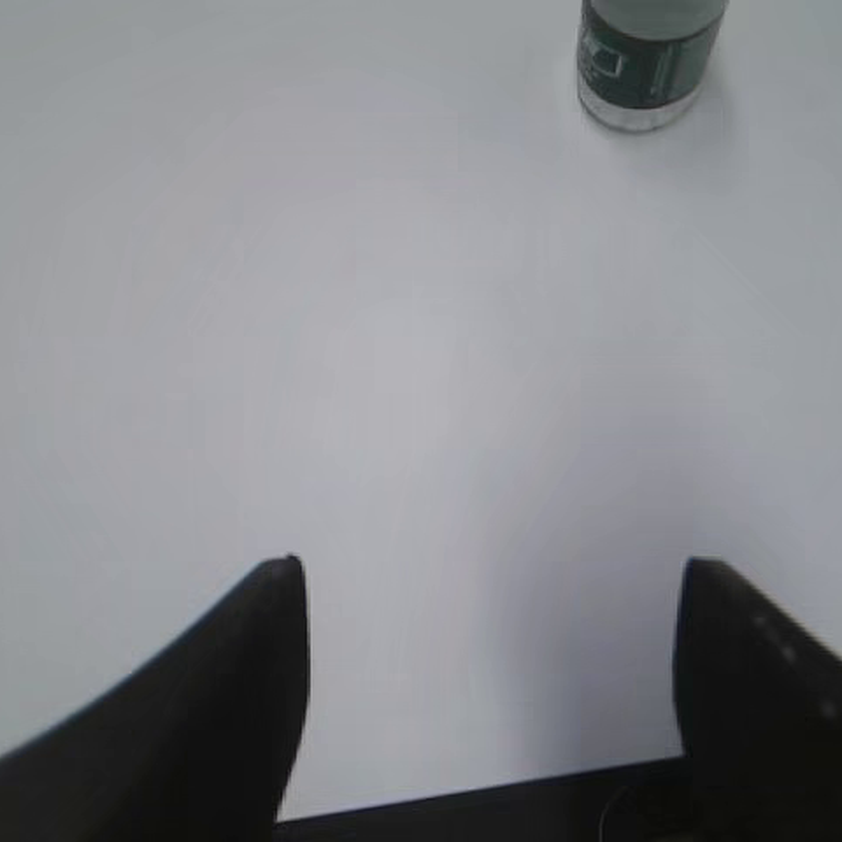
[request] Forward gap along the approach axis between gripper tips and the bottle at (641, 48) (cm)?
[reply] 26.8 cm.
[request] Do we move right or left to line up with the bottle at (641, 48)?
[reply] Right.
